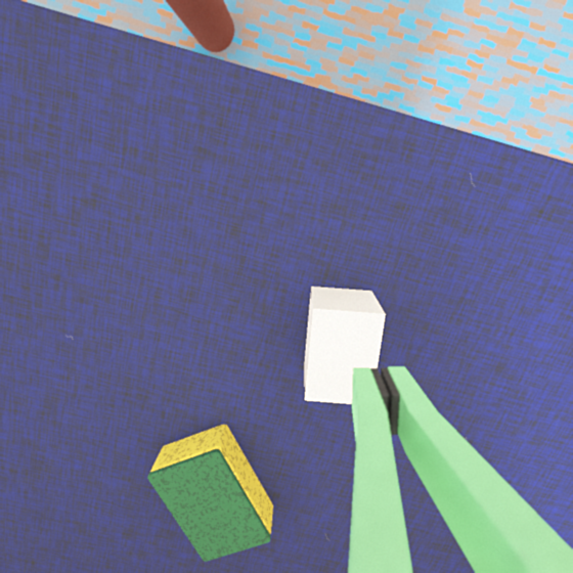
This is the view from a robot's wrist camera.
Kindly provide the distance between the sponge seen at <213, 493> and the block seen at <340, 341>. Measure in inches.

7.0 inches or so.

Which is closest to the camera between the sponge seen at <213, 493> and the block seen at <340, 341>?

The nearer one is the block.

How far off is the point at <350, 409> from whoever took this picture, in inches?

13.0 inches, roughly.

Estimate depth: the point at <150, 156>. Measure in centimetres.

About 27.2 centimetres.

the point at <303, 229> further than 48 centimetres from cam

nope

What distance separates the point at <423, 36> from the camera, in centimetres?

I'd estimate 82.7 centimetres.

